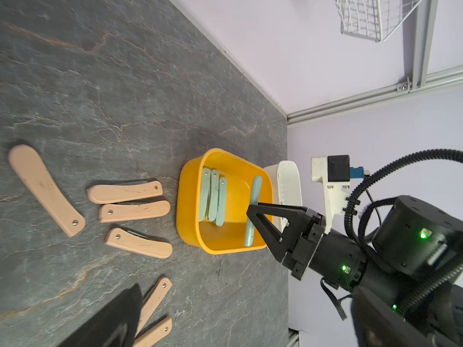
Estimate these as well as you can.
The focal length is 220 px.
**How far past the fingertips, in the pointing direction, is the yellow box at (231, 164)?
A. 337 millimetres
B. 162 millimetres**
A. 337 millimetres

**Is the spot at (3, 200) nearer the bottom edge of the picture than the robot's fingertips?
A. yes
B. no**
B. no

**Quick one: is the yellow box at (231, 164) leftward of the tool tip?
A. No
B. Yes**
B. Yes

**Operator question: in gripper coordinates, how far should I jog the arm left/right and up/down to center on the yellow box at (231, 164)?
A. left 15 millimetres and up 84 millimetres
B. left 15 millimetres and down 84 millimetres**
B. left 15 millimetres and down 84 millimetres

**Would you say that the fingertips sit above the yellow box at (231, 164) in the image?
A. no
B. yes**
A. no

